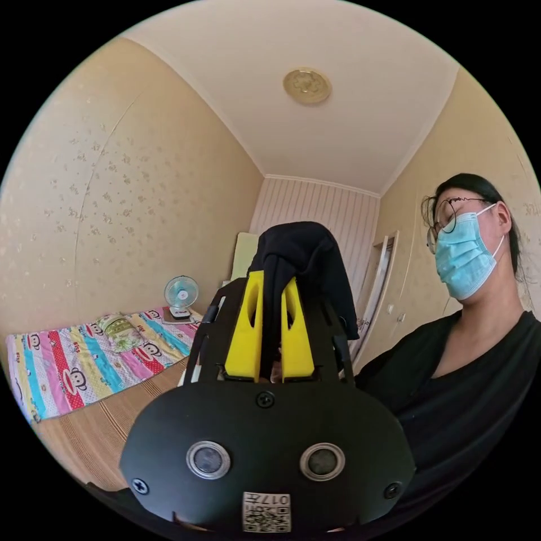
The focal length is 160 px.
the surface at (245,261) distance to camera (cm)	324
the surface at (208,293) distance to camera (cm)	281
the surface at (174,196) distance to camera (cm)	161
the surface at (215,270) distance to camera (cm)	286
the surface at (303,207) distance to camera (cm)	340
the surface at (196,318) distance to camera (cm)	188
